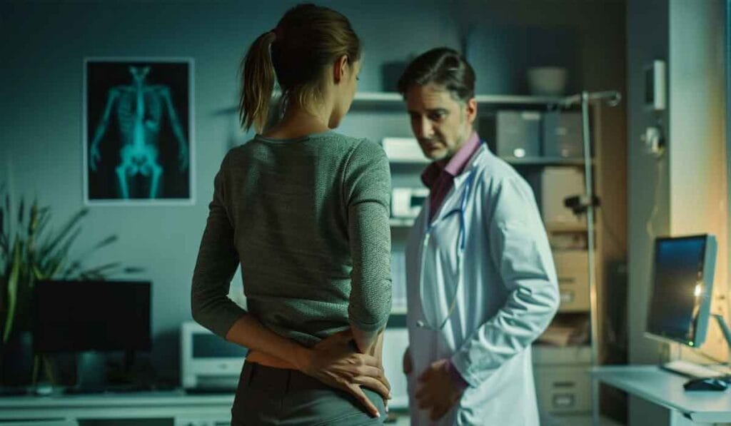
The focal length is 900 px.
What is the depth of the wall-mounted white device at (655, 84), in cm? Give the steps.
Opposite edges: (655, 59), (655, 110)
Actual size ≈ 20.9 cm
Apparent size = 110 - 59 = 51 px
Distance from the camera = focal length * actual size / apparent size = 900 * 20.9 / 51 = 368.8 cm
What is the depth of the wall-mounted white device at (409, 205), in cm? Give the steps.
Opposite edges: (391, 198), (427, 198)
Actual size ≈ 17.1 cm
Apparent size = 427 - 391 = 36 px
Distance from the camera = focal length * actual size / apparent size = 900 * 17.1 / 36 = 427.5 cm
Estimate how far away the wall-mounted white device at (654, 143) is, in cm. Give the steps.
Opposite edges: (654, 126), (654, 155)
Actual size ≈ 12.3 cm
Apparent size = 155 - 126 = 29 px
Distance from the camera = focal length * actual size / apparent size = 900 * 12.3 / 29 = 381.7 cm
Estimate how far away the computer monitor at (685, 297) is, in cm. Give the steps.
Opposite edges: (687, 235), (676, 343)
Actual size ≈ 32.8 cm
Apparent size = sqrt((687 - 676)^2 + (343 - 235)^2) = 109 px
Distance from the camera = focal length * actual size / apparent size = 900 * 32.8 / 109 = 270.8 cm
